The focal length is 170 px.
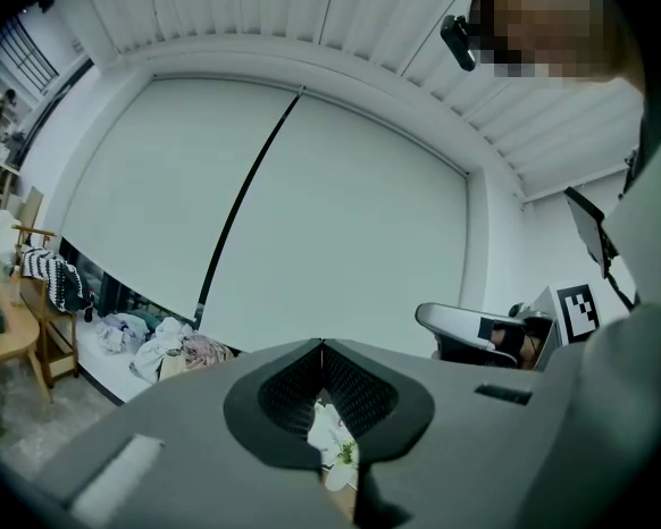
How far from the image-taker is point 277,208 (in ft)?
3.115

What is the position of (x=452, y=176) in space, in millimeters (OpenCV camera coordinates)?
(1170, -825, 1327)

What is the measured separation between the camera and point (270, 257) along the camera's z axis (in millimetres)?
925

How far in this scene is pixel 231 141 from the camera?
2.945 feet

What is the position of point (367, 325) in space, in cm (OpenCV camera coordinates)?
(22.9, 37.7, 102.6)

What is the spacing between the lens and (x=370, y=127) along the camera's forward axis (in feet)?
3.782

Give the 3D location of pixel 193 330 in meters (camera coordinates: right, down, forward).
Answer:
(-0.775, 0.389, 0.791)

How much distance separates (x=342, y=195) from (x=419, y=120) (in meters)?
1.016

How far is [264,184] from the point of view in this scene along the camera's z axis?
0.938m

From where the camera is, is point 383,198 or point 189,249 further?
point 383,198

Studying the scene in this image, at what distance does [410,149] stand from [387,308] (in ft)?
4.324

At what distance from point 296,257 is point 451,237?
1.235 meters

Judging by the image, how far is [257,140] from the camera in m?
0.940

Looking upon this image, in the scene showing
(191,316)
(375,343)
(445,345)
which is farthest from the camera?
(375,343)

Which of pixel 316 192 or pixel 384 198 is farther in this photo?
pixel 384 198

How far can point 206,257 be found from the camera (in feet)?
2.744

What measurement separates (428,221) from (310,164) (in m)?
0.962

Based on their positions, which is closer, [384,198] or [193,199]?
[193,199]

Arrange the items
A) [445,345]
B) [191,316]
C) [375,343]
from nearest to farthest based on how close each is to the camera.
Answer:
[445,345] → [191,316] → [375,343]

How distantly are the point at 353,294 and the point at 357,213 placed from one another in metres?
0.506

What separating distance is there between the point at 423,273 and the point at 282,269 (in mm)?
955

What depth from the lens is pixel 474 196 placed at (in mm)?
1309

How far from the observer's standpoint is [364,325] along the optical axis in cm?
102.1
